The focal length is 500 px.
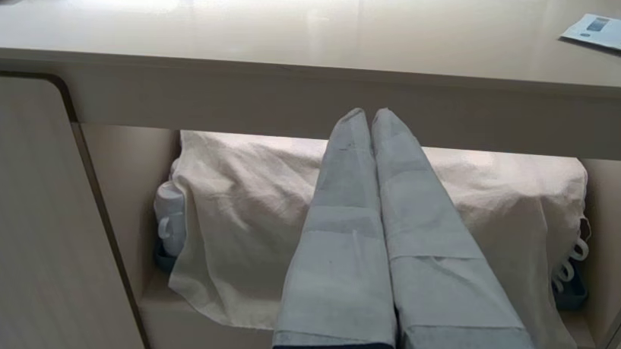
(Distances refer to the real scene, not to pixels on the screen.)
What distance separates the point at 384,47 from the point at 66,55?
387mm

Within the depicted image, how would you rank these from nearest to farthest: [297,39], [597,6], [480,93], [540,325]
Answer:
1. [480,93]
2. [297,39]
3. [597,6]
4. [540,325]

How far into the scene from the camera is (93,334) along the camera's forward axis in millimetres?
953

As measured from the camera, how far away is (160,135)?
2.986ft

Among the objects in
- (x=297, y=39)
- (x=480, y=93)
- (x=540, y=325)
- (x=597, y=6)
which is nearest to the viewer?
(x=480, y=93)

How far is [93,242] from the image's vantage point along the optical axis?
0.788 meters

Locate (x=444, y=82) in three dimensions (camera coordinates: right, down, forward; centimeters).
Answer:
(15.3, -10.5, 55.4)

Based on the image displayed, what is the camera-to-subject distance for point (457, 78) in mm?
550

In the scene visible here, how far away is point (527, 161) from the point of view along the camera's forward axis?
869mm

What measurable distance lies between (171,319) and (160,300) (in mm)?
41

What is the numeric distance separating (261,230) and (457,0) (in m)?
0.513

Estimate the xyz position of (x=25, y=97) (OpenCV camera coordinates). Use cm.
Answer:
(-36.1, -9.8, 62.9)

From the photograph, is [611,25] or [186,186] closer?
[611,25]

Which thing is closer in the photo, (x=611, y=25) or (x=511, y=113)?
(x=511, y=113)

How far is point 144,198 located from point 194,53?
37.9cm

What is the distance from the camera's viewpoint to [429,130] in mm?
597

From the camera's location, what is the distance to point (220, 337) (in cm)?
92.9

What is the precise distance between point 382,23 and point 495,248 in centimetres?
42.7

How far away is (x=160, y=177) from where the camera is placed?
93.1 cm

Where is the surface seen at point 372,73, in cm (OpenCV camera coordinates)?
(7.1, -11.6, 55.8)

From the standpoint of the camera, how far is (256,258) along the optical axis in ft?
2.989

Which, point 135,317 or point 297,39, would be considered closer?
point 297,39

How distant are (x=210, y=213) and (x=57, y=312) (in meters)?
0.339
